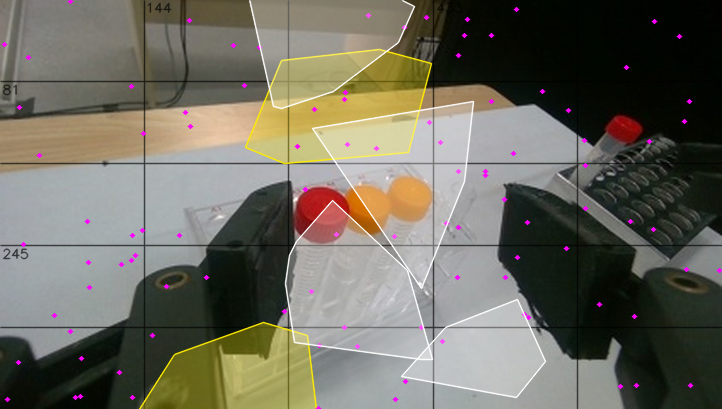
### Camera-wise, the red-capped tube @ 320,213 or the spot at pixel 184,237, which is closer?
the red-capped tube @ 320,213

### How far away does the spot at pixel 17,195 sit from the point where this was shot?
0.260 m

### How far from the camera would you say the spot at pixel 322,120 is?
0.462 m

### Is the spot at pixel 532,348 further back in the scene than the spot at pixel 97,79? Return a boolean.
false

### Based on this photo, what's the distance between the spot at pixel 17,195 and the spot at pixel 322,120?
0.298 m

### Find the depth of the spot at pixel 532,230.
0.089 m

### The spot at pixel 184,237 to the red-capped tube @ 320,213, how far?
0.173 m

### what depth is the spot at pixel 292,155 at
0.363 m

